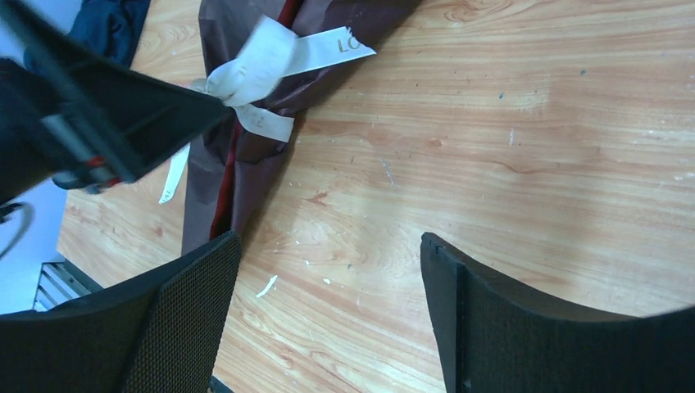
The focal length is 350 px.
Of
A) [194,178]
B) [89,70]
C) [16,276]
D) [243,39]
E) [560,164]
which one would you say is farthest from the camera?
[16,276]

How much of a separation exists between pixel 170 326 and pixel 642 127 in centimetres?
23.8

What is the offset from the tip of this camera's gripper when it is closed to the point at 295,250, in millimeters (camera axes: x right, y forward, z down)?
(-38, 167, 31)

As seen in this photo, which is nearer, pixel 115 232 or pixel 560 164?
pixel 560 164

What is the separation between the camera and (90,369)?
0.202 feet

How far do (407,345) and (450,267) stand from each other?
0.163m

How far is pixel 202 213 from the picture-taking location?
1.158ft

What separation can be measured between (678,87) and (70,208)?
81.4 cm

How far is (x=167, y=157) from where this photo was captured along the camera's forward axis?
8.55 inches

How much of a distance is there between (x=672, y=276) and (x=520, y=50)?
15.3 cm

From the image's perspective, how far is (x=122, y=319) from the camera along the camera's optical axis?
0.070 metres

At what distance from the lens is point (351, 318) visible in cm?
27.5

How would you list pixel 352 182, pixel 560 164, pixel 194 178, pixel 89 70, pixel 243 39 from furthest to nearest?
1. pixel 194 178
2. pixel 243 39
3. pixel 352 182
4. pixel 560 164
5. pixel 89 70

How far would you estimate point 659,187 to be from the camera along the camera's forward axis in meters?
0.181

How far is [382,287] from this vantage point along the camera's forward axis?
0.866ft

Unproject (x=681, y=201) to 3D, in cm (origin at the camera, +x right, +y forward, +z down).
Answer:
(17.0, 17.6, 0.4)

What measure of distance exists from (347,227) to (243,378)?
0.185 meters

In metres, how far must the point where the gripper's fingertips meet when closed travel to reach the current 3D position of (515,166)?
0.140

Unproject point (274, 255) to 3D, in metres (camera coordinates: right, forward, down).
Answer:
(-0.066, 0.331, 0.057)

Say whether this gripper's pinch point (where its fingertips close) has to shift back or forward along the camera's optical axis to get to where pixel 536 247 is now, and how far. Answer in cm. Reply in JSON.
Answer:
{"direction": "forward", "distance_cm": 6.1}

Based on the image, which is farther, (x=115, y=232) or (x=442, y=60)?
(x=115, y=232)

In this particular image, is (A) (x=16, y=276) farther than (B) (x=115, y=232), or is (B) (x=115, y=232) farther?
(A) (x=16, y=276)

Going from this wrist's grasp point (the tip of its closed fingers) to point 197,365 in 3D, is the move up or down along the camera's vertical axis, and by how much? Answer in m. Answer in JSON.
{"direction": "down", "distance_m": 0.032}

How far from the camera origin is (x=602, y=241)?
0.630ft

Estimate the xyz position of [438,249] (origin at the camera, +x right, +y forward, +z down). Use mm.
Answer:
(32, 121, 19)

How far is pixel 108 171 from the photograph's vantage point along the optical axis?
8.01 inches

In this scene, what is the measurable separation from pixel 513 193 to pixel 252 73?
0.199 metres
